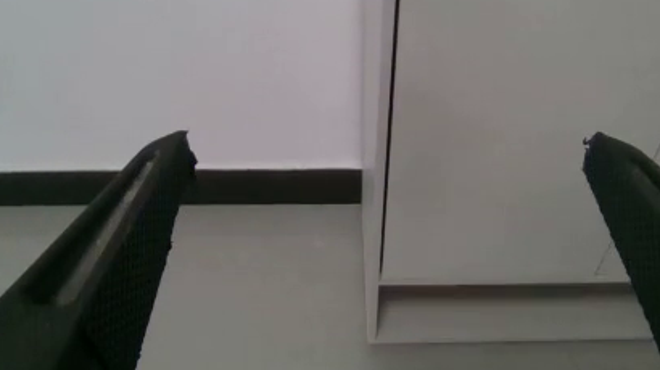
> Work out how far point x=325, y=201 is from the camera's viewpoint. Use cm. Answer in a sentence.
Point x=325, y=201 has a depth from the camera of 68.1 centimetres.
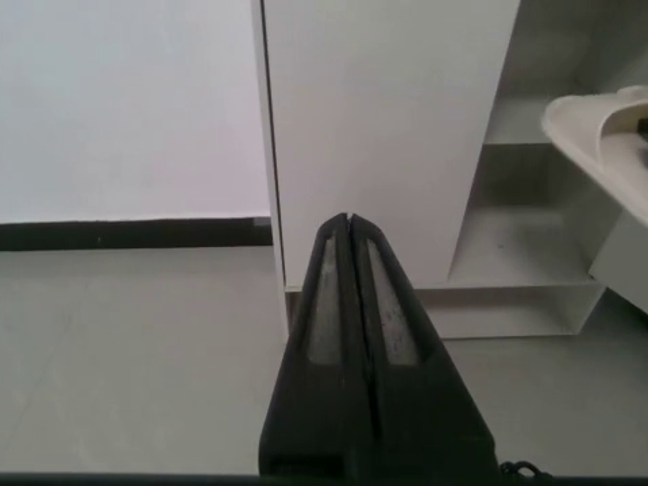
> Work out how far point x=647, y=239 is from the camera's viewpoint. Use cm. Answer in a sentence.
Point x=647, y=239 has a depth from the camera of 48.3 centimetres.
